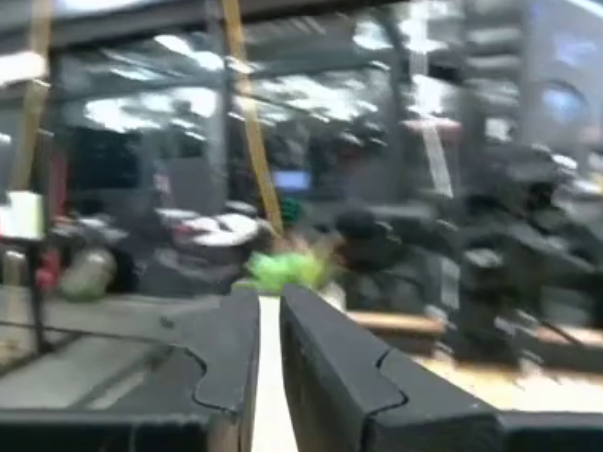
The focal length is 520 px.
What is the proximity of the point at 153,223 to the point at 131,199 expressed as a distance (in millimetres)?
185

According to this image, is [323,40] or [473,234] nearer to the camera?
[473,234]

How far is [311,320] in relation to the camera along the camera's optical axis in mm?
89

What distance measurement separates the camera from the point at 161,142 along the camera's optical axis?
11.496ft

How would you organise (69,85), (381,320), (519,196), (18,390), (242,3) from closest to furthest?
(519,196) → (381,320) → (18,390) → (242,3) → (69,85)

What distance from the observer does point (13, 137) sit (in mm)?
3429

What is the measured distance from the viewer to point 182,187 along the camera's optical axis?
316.9cm

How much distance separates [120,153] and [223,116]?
2.596 ft

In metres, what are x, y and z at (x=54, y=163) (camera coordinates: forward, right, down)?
(3.437, -1.747, -0.447)

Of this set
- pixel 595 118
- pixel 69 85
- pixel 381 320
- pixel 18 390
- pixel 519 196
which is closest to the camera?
pixel 519 196

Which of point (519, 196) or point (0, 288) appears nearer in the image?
point (519, 196)

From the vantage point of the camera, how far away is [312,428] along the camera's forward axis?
0.083 metres

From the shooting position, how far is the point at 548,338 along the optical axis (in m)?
0.780

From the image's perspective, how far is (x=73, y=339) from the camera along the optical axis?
9.392 ft

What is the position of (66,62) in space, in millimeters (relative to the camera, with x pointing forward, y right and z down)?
(3486, -1693, -1180)

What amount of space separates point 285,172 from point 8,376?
2.064 meters

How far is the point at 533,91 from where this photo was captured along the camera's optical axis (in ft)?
3.984

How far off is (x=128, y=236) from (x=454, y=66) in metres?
1.497

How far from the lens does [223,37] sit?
3.376 metres

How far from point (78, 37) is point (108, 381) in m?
2.278

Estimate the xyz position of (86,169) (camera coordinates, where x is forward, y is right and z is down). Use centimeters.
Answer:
(353.5, -155.0, -40.8)

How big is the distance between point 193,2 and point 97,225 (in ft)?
5.294

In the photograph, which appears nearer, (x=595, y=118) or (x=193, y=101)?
(x=595, y=118)
